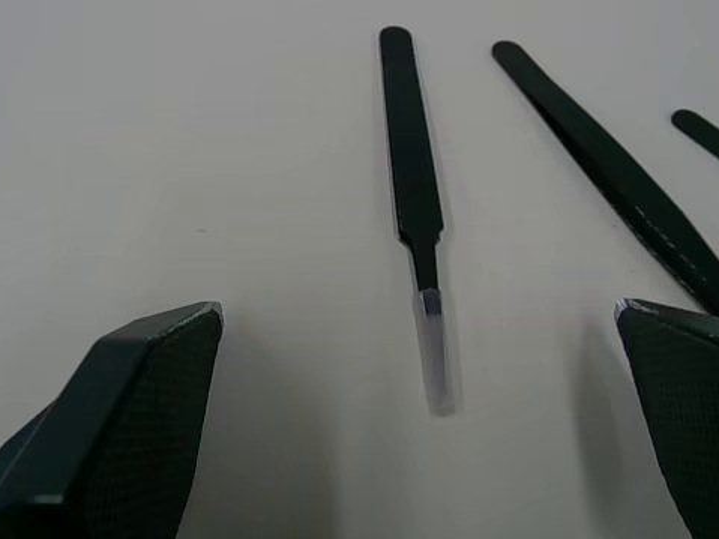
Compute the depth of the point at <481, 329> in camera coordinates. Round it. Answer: approximately 11 cm
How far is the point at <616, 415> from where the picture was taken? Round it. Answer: approximately 10 cm
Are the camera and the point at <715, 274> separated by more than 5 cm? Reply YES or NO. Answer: YES
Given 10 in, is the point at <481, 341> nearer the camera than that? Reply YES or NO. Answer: YES
